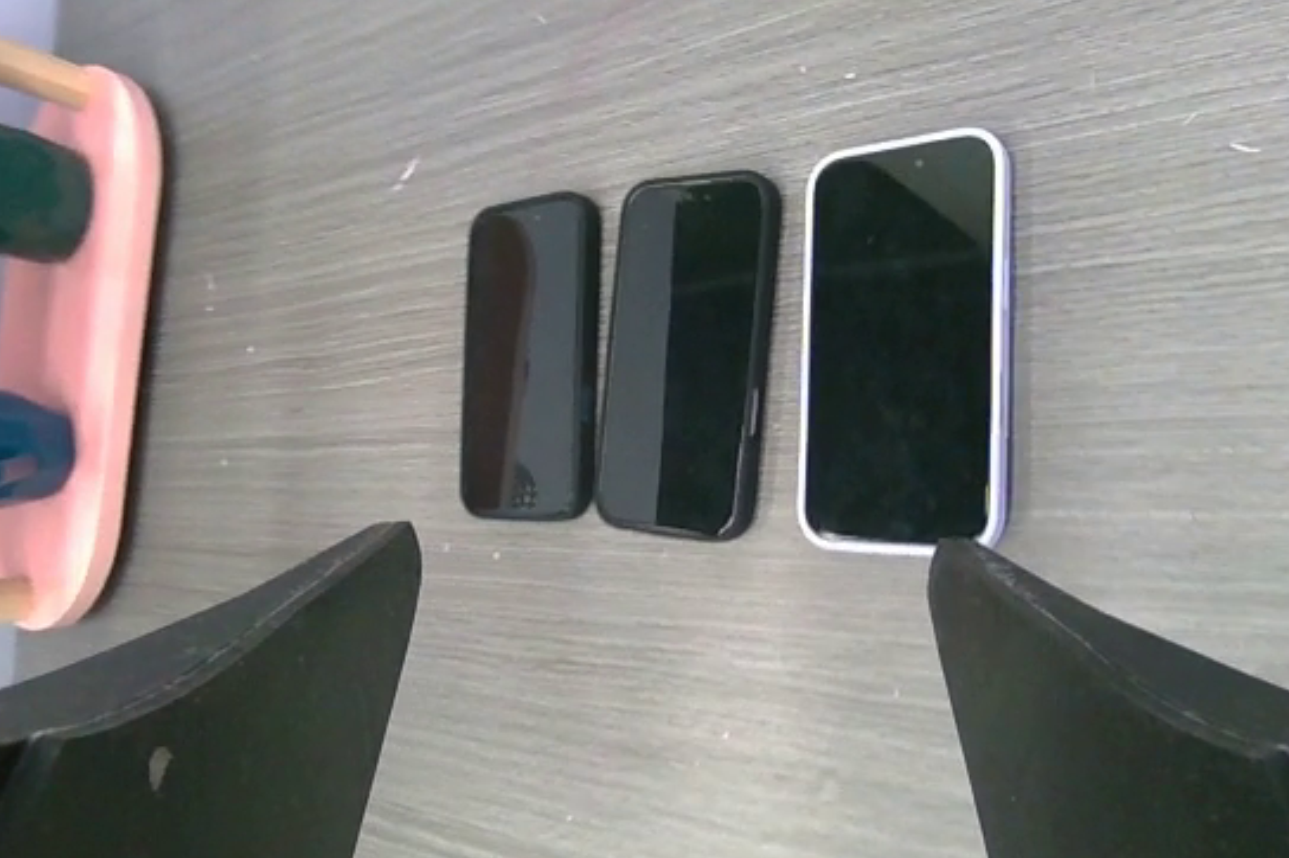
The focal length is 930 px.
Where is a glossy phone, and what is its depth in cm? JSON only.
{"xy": [685, 382], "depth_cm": 38.1}
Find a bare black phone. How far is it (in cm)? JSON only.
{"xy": [531, 252], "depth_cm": 43.0}
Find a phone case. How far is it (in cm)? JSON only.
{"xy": [747, 460], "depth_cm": 36.4}
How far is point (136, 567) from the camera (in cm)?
61.7
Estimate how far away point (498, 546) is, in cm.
44.5
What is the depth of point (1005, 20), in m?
0.330
